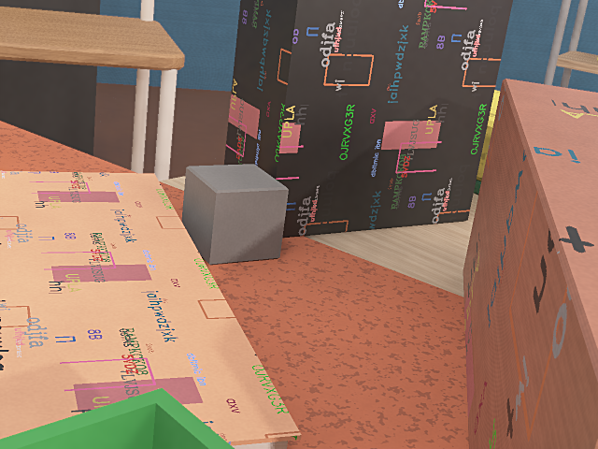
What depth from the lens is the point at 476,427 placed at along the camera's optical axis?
0.613 feet

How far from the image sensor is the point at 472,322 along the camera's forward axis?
232 mm

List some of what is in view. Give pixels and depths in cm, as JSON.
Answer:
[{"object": "block", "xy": [234, 212], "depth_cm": 26.6}]

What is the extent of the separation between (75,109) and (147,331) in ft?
7.341

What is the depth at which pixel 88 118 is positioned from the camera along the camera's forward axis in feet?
7.807

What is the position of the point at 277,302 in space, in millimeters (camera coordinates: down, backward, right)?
(22, -251, -6)

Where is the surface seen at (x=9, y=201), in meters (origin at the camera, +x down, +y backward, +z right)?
(-0.007, -0.263, -0.087)

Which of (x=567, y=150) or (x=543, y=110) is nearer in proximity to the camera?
(x=567, y=150)

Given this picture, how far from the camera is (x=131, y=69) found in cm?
337.7

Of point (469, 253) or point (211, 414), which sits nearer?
point (211, 414)

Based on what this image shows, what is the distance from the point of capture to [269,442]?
168mm

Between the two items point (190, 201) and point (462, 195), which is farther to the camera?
point (462, 195)

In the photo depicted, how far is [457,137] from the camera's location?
0.320m

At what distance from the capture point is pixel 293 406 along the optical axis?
0.201 meters

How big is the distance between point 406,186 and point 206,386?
0.512 ft

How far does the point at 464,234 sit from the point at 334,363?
12.2 centimetres

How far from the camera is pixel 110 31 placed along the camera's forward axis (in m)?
1.757

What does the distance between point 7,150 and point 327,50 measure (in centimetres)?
14.7
